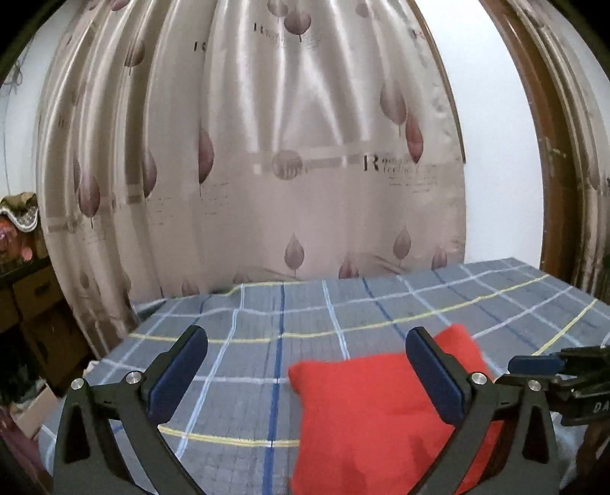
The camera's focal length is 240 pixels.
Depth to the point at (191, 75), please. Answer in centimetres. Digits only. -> 42.5
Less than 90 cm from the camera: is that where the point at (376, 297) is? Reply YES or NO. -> YES
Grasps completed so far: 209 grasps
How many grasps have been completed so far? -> So far, 209 grasps have been completed.
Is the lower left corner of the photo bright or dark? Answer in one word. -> Dark
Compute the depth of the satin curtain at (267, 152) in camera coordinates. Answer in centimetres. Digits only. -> 51.9
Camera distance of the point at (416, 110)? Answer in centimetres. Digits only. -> 47.9
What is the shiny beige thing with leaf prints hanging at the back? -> A curtain
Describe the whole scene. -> A gripper with two dark fingers reaches over a flat surface covered by a grey-blue checked cloth, with a red cloth item lying on it. Behind it hangs a shiny beige curtain printed with leaves and lettering, next to a white wall and another curtain by a brown door or frame on the right. Dark wooden furniture with drawers stands at the left edge.
